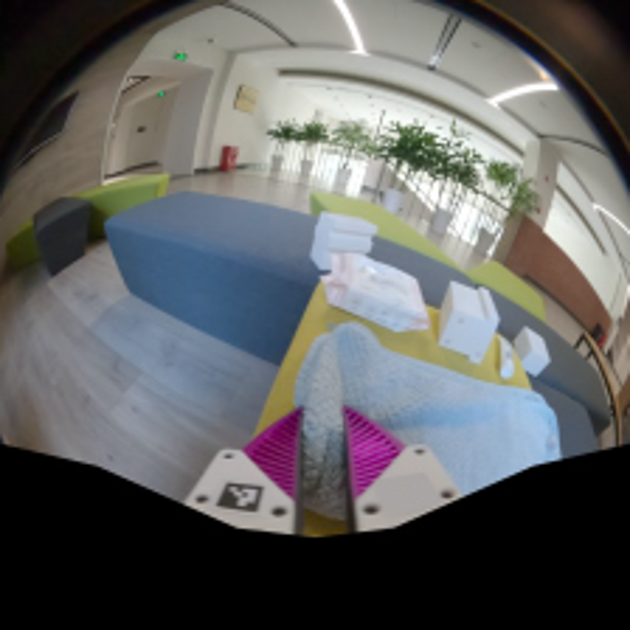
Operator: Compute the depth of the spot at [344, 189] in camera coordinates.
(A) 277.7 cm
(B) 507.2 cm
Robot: (B) 507.2 cm
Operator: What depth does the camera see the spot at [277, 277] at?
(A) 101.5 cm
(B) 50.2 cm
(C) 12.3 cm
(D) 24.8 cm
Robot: (B) 50.2 cm
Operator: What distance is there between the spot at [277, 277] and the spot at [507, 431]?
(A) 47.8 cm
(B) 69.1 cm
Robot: (A) 47.8 cm
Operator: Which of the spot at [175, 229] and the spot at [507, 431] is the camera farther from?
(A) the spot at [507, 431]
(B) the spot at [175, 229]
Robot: (B) the spot at [175, 229]
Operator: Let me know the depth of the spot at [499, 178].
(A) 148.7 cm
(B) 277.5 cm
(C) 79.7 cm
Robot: (B) 277.5 cm
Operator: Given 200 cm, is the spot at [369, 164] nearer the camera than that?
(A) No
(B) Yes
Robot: (A) No
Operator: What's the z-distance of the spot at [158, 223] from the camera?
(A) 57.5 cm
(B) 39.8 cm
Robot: (A) 57.5 cm
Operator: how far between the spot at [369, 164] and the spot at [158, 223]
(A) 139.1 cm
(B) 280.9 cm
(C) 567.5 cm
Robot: (C) 567.5 cm
